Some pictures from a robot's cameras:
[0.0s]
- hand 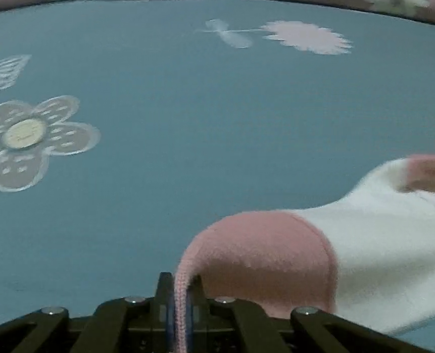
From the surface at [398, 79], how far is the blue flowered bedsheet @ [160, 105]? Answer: approx. 35.7 cm
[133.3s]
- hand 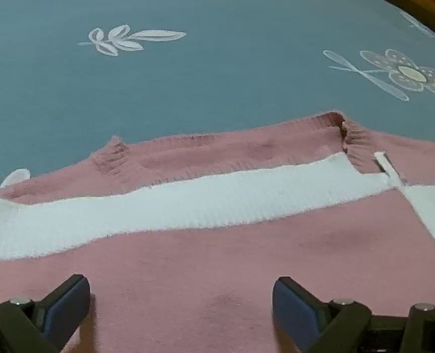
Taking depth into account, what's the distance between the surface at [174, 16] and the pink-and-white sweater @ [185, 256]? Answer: approx. 39.6 cm
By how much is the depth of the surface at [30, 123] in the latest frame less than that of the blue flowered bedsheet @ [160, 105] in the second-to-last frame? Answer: 15.8 cm
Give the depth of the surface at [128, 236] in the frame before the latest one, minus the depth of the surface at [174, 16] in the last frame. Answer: -18.6 cm
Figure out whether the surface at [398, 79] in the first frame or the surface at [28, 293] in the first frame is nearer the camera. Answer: the surface at [28, 293] in the first frame
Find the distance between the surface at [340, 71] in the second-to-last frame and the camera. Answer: approx. 51.7 cm
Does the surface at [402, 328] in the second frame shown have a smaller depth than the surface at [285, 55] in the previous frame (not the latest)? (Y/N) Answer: Y
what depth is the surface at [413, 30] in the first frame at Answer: approx. 71.0 cm
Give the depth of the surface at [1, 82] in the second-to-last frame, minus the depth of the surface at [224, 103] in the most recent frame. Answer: 15.6 cm
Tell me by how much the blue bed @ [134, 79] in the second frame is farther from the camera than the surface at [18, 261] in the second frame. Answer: approx. 18.0 cm
